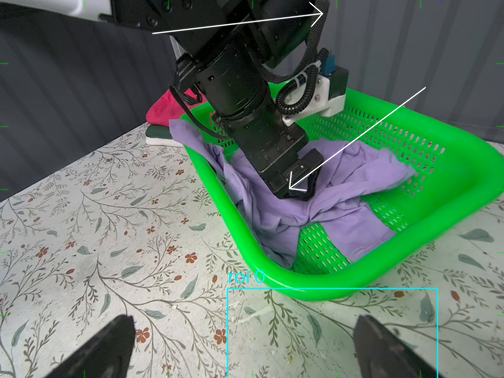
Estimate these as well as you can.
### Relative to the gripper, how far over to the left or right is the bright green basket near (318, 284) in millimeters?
right: 53

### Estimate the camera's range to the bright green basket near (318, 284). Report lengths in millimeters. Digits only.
157

